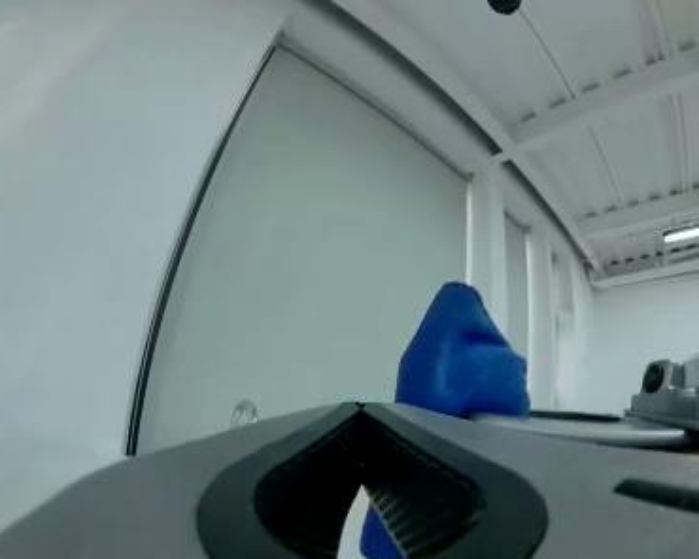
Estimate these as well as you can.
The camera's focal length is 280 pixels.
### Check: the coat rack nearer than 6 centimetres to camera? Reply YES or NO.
I'd need a view that shows the coat rack, and this one doesn't.

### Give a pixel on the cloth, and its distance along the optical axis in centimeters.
<461, 350>, 13 centimetres

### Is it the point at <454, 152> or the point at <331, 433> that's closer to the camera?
It looks like the point at <331, 433> is nearer.

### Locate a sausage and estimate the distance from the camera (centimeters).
The camera can't see the sausage from here.

